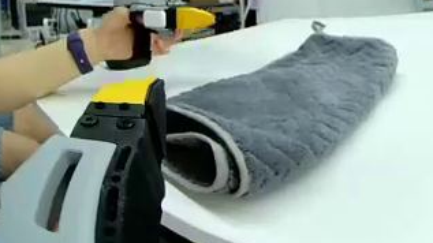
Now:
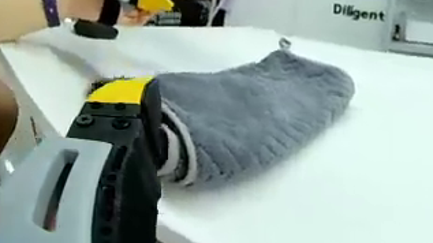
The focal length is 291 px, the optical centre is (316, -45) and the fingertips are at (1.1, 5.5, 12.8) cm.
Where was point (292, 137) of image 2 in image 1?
[344, 119]
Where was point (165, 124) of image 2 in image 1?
[206, 135]
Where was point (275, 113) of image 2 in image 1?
[320, 99]
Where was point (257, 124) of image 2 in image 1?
[306, 115]
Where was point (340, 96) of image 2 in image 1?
[385, 66]
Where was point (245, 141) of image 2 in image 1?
[296, 134]
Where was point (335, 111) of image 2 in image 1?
[383, 83]
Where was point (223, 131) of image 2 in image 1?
[270, 130]
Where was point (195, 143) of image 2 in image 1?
[242, 150]
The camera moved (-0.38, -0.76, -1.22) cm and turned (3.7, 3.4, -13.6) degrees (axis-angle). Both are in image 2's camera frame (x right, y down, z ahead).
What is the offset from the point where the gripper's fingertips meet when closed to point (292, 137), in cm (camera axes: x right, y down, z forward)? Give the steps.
In image 1: (344, 119)
Lens distortion: too large to triangulate
Depth by eye: about 23.0 cm
Right of the camera: about -2.2 cm
Down from the camera: about 16.8 cm
Offset = (right, down, depth) - fingertips = (-2.2, 16.8, 23.0) - (1.1, 5.5, 12.8) = (-3.3, 11.3, 10.2) cm
Between the fingers? no
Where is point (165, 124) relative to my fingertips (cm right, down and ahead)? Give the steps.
In image 1: (206, 135)
Lens distortion: too large to triangulate
Depth by eye: about 15.8 cm
Right of the camera: about -10.6 cm
Down from the camera: about 11.9 cm
Offset = (right, down, depth) - fingertips = (-10.6, 11.9, 15.8) - (1.1, 5.5, 12.8) = (-11.7, 6.4, 3.0) cm
Between the fingers? no
